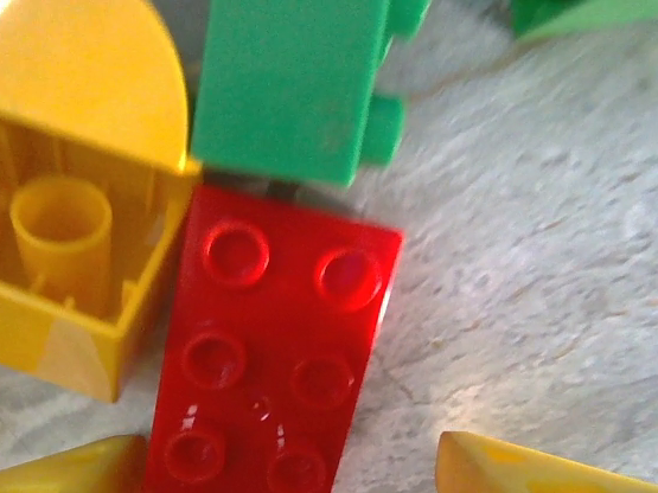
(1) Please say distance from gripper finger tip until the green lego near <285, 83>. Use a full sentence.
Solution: Right now, the green lego near <285, 83> is 7.1 cm from the gripper tips.
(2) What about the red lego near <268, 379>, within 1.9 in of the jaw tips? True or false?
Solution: True.
